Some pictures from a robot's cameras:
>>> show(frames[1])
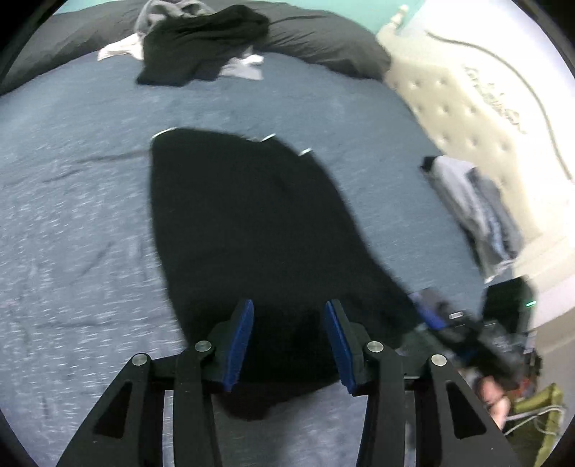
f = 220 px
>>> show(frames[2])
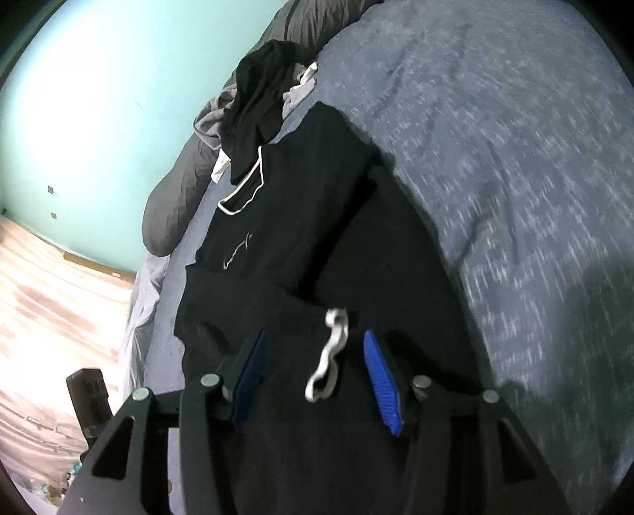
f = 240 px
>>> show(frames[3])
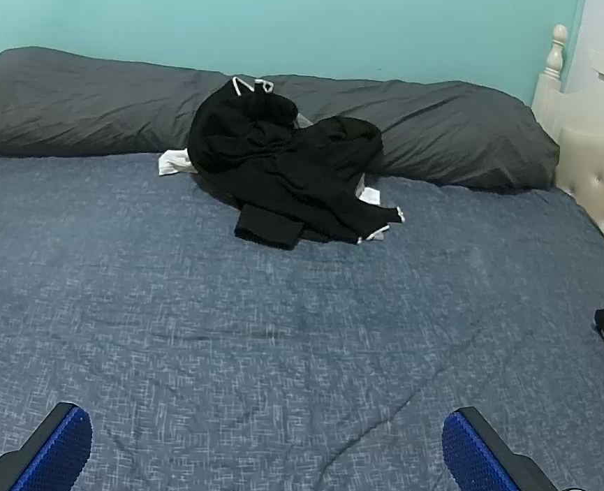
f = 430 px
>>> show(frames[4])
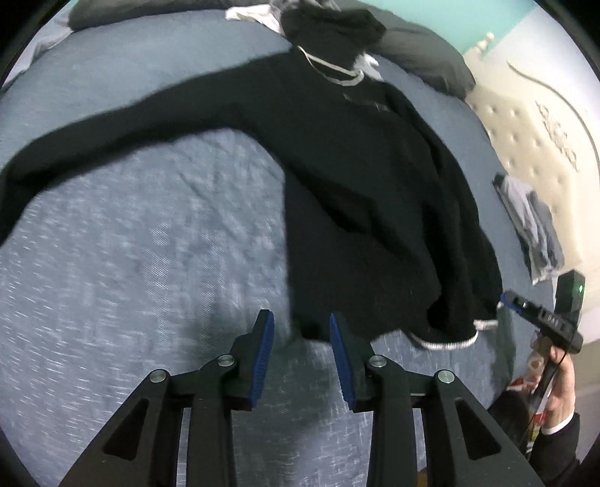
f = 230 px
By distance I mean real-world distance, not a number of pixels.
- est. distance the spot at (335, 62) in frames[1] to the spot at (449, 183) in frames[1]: 25.0 inches.
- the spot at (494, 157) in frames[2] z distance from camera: 4.1 inches.
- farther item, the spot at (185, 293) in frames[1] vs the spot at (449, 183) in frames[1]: The spot at (449, 183) in frames[1].
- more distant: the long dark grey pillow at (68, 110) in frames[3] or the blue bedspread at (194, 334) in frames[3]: The long dark grey pillow.
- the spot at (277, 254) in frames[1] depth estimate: 7.4 inches.
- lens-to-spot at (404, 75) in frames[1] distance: 26.9 inches.
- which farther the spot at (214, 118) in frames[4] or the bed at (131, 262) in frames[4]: The spot at (214, 118) in frames[4].
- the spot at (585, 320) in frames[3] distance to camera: 30.0 inches.
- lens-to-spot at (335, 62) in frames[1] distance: 24.8 inches.
